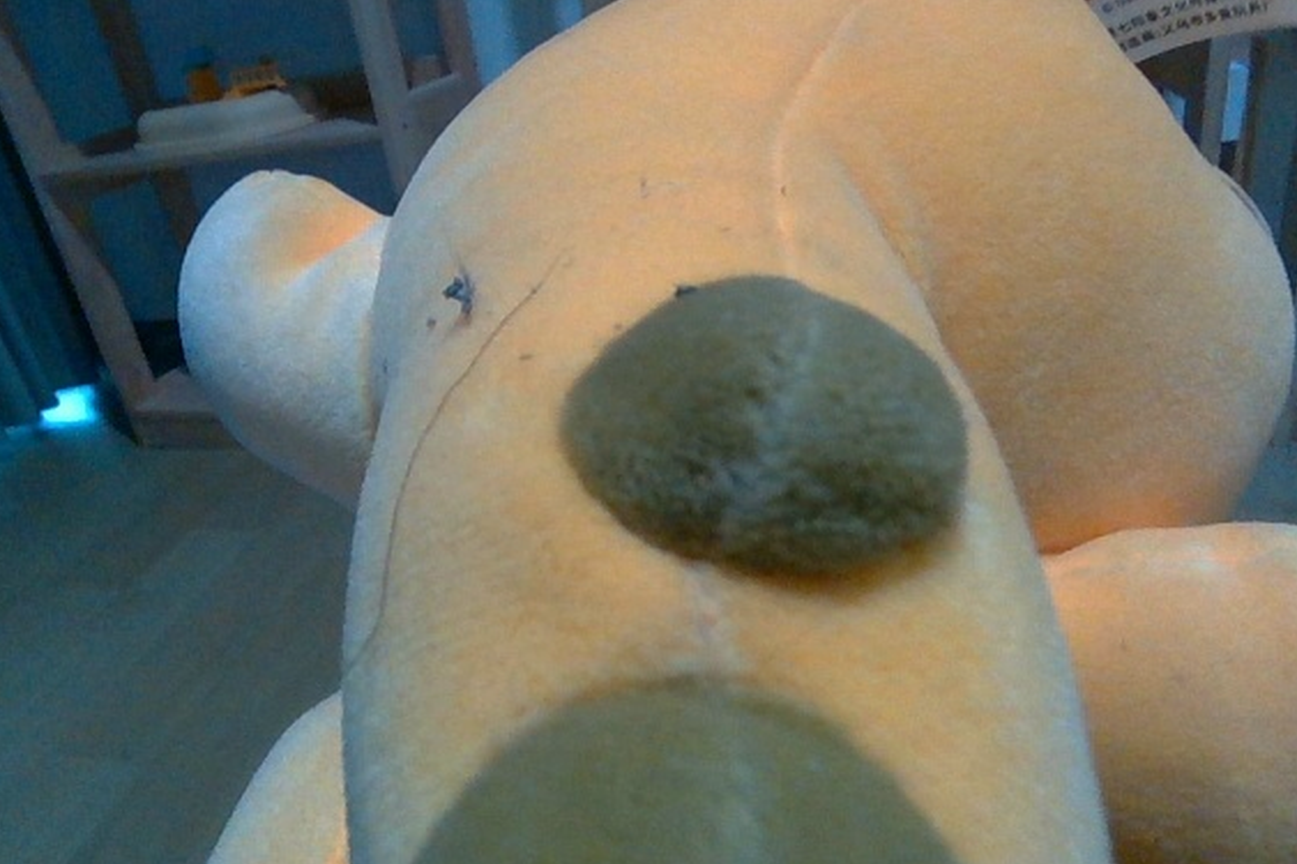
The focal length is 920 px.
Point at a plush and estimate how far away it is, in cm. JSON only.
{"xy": [791, 390], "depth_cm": 5.7}
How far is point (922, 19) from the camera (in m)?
0.098
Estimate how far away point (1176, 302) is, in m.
0.094
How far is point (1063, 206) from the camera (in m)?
0.092
